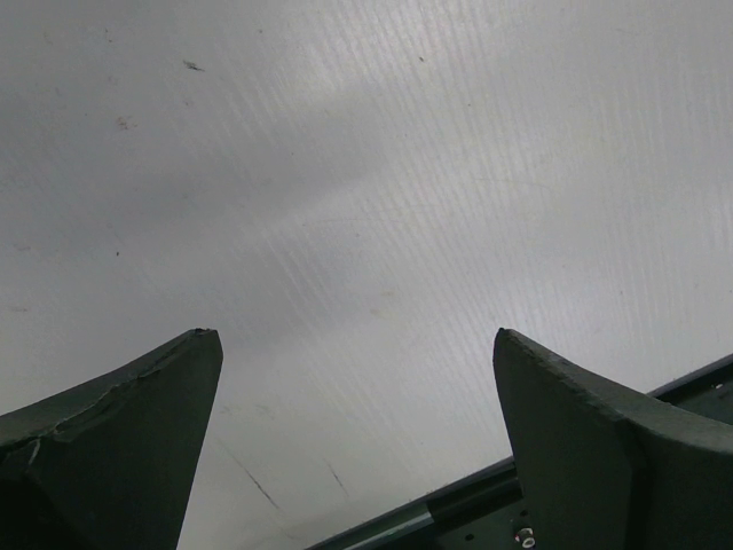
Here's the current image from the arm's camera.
**I'd like the distance from the camera to the point at x=560, y=449. Round it.**
4 in

**Quick one: the point at x=497, y=218 or the point at x=126, y=52, which is farther out from the camera?**
the point at x=497, y=218

**Please tell me the depth of the point at x=586, y=187 as seen from the camera. Round it.**
9 in

**Is the point at x=4, y=105 nearer to the camera than the point at x=678, y=100, or the other way round?**
the point at x=4, y=105

**Let me check the distance from the point at x=397, y=170 to the point at x=4, y=105. Round it.**
6 in

**Checking: how far is the point at x=126, y=52 from the point at x=586, y=187? Round it.**
8 in

**What is the direct line distance between the point at x=678, y=100 and the point at x=560, y=449? Round it.**
8 in

